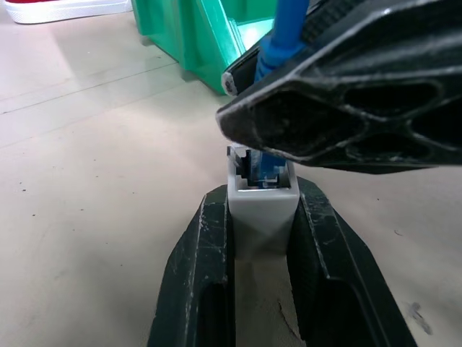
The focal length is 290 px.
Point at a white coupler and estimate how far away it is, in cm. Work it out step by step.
Location: (261, 201)
Edge pixels: (228, 201), (299, 200)
Apparent size = √((299 − 228)² + (201 − 200)²) = 71 px
Actual size ≈ 1.7 cm
Depth = focal length × actual size ÷ apparent size = 290 × 1.7 ÷ 71 = 6.9 cm
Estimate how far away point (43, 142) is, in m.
0.157
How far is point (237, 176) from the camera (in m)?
0.076
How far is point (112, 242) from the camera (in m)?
0.104
